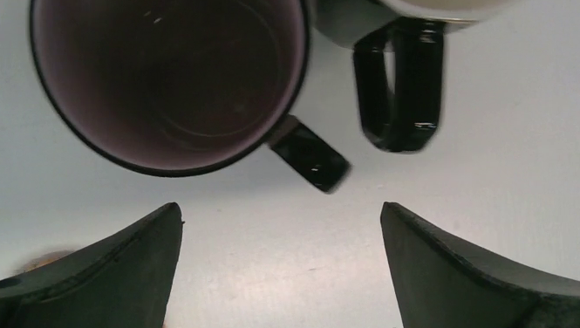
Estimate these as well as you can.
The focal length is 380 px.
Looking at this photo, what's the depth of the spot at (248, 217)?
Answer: approx. 21.4 centimeters
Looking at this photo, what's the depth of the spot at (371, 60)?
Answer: approx. 16.3 centimeters
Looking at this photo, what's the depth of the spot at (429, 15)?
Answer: approx. 9.4 centimeters
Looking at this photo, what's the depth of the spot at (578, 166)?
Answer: approx. 21.7 centimeters
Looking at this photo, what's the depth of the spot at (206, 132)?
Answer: approx. 20.1 centimeters
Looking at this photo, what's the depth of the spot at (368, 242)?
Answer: approx. 21.8 centimeters
